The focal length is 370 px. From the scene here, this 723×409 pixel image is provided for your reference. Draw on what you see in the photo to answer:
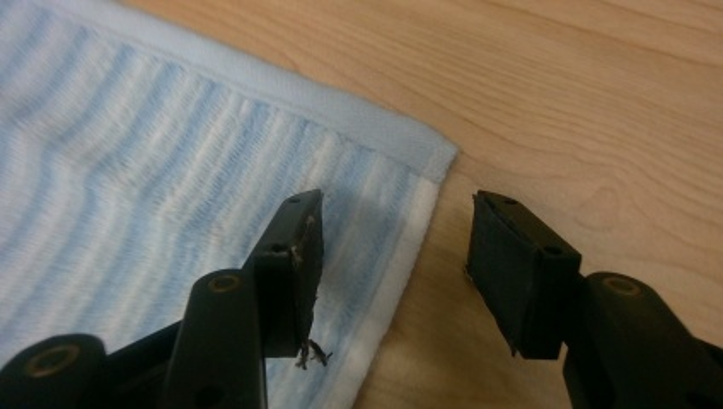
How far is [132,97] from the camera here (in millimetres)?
131

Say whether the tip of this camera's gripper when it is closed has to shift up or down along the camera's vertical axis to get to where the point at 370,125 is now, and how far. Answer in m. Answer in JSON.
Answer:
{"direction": "up", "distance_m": 0.035}

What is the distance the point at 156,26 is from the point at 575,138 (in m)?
0.151

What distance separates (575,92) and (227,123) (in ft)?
0.376

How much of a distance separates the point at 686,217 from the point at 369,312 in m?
0.098

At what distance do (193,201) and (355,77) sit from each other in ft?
0.224

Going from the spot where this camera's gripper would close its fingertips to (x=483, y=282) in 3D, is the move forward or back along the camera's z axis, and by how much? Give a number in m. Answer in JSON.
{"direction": "back", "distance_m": 0.019}

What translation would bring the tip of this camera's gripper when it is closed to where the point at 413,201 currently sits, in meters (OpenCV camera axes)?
(0.008, -0.009, 0.004)

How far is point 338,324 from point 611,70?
0.118m

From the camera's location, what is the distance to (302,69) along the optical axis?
12.7 centimetres

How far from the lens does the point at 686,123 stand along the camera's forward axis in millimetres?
113

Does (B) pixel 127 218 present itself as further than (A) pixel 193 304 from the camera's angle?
Yes

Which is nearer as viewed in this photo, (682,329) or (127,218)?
(682,329)

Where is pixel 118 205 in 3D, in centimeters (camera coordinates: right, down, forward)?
(-8.2, 0.0, 12.5)

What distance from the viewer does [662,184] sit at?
0.110 meters

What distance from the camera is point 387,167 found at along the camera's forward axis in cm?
11.9

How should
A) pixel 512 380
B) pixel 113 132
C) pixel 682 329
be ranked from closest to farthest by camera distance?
pixel 682 329 → pixel 512 380 → pixel 113 132

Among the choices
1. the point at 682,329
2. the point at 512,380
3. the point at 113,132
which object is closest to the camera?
the point at 682,329

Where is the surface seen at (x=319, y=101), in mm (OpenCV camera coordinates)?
(-14, -35, 125)

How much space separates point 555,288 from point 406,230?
5.0cm

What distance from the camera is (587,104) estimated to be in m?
0.116

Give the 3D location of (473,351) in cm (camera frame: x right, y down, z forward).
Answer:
(3.3, 4.3, 10.7)

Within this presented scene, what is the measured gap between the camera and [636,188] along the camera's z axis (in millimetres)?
111

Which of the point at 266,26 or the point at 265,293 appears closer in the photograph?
the point at 265,293

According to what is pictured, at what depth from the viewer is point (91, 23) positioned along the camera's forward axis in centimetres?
13.8

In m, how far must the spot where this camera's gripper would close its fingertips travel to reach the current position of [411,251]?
0.009

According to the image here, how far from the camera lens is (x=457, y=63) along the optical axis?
122mm
